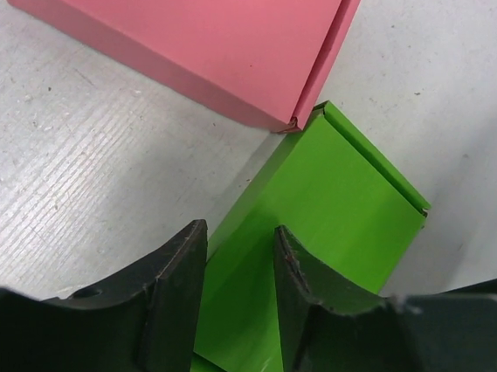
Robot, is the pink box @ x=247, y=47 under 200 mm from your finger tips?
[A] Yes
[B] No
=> A
